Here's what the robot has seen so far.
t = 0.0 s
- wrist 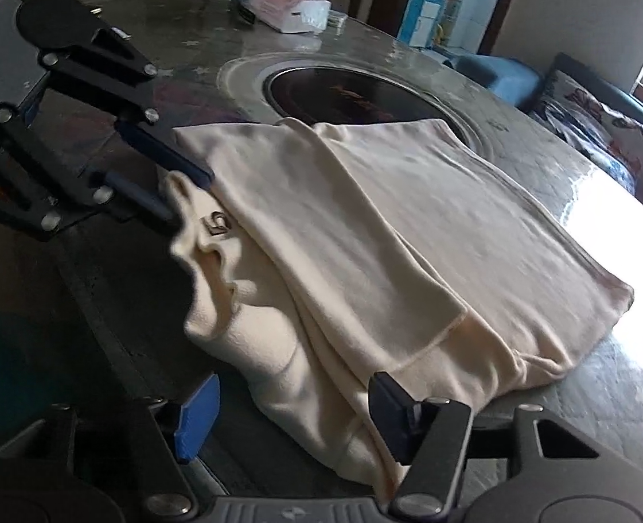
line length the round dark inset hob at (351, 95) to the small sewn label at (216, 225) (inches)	13
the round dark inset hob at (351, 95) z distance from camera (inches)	19
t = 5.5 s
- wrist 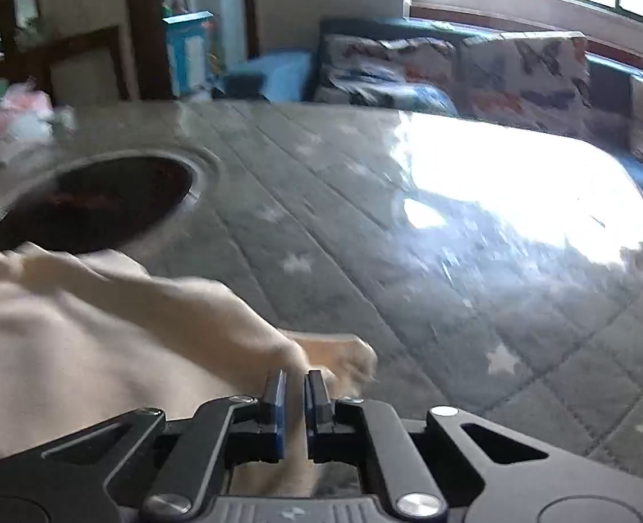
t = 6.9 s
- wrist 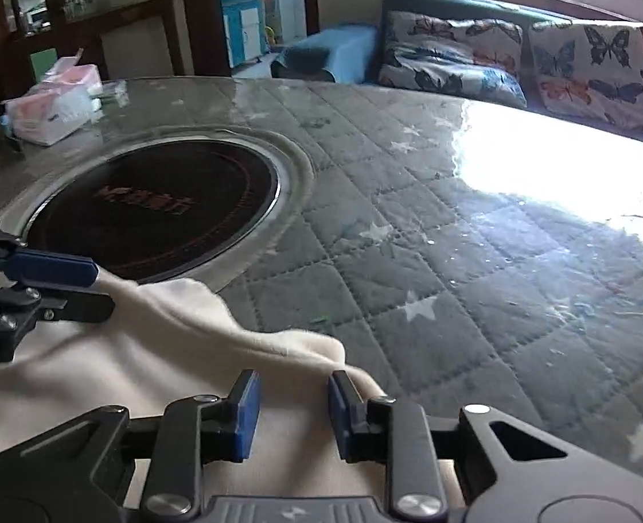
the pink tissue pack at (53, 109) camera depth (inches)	18
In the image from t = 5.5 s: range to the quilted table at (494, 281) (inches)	11
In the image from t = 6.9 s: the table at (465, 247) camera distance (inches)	11
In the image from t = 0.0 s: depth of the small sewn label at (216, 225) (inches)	9
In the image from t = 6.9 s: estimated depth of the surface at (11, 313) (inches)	6
